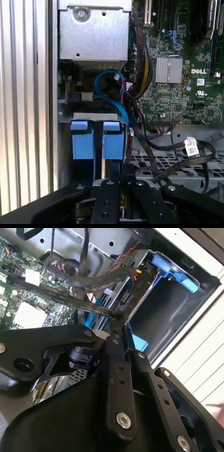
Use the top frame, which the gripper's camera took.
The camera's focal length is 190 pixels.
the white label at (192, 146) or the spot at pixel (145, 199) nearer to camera the spot at pixel (145, 199)
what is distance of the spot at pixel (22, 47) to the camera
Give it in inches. 12.8 inches
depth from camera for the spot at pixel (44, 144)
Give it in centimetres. 34.6 centimetres
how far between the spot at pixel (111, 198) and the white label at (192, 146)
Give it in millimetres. 150 millimetres
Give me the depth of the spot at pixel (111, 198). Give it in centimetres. 9.5 centimetres
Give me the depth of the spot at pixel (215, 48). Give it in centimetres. 30.8 centimetres
